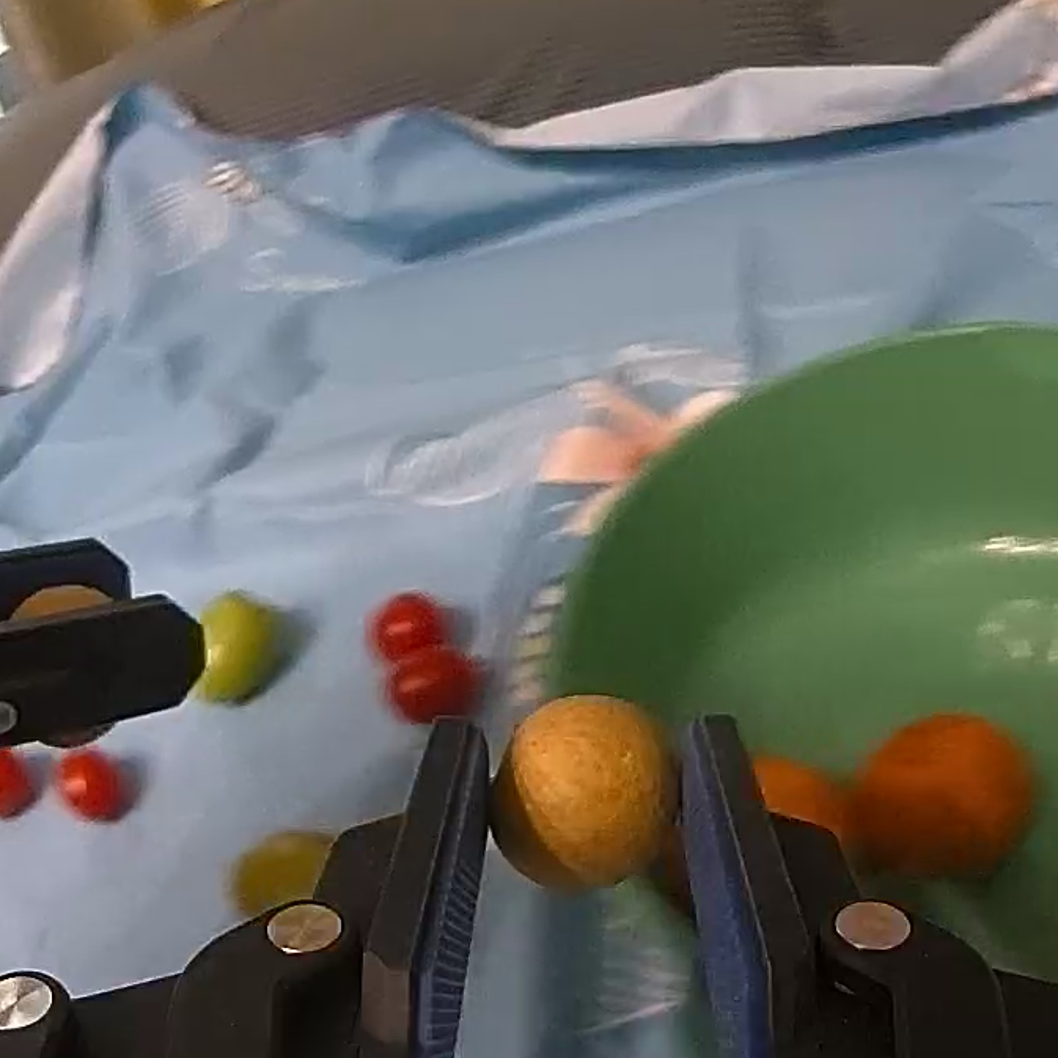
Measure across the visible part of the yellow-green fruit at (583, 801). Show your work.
Physical size ≈ 2.4 cm
Edges: (583, 695), (583, 889)
Size in pixels = 889 - 695 = 194 px
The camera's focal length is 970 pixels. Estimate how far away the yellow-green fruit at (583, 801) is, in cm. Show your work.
Distance from the camera = focal length * physical size / size in pixels = 970 * 2.4 / 194 = 12.0 cm
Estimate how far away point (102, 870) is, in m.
0.294
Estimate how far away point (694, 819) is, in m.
0.104
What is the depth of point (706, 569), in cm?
26.6
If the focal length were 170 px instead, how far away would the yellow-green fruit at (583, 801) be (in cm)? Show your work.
Distance from the camera = focal length * physical size / size in pixels = 170 * 2.4 / 194 = 2.1 cm
